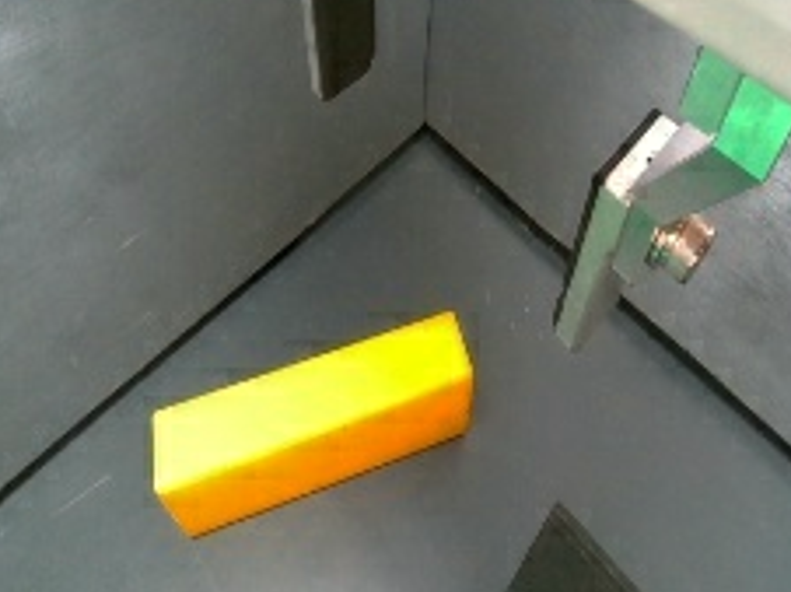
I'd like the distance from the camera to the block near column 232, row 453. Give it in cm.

24.8cm

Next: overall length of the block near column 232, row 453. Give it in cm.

14.8cm

